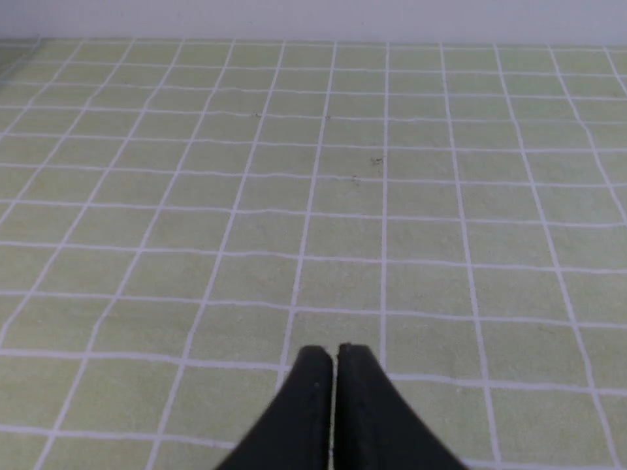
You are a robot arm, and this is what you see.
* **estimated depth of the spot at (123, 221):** 16.2 in
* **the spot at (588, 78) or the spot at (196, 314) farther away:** The spot at (588, 78)
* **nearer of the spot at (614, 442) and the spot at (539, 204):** The spot at (614, 442)
